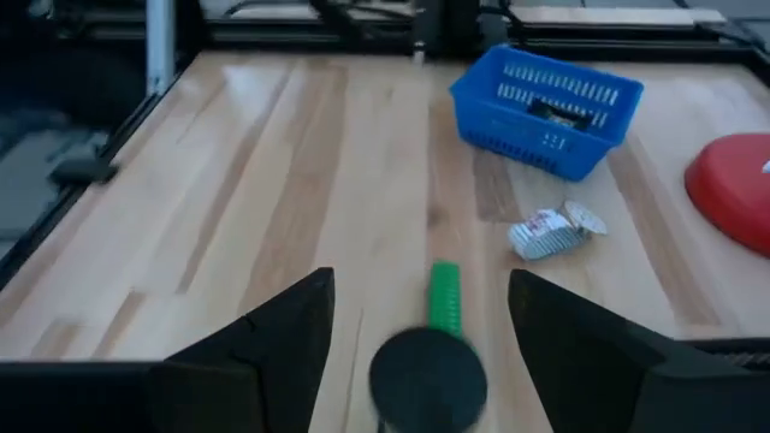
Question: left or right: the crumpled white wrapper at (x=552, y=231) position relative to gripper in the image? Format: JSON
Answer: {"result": "right"}

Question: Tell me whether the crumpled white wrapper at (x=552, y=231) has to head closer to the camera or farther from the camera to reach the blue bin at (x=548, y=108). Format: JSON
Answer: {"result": "farther"}

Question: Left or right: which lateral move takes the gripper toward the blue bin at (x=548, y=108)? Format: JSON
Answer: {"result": "right"}

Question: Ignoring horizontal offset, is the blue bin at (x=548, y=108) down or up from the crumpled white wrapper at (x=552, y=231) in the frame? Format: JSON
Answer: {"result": "up"}

